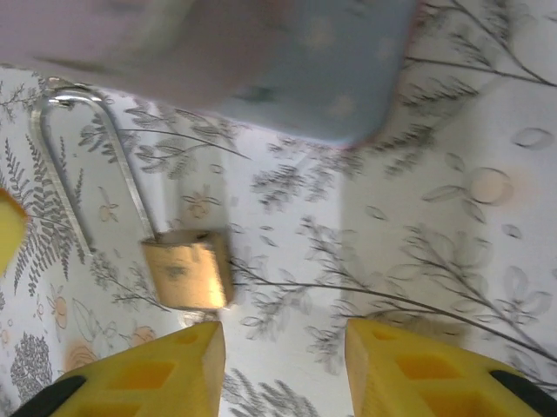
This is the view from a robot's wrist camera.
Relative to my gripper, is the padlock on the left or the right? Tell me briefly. Left, I think.
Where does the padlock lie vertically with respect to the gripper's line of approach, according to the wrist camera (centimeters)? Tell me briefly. Estimate: 0.4 cm up.
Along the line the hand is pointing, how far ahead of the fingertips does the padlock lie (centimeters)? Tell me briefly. The padlock: 2.6 cm.
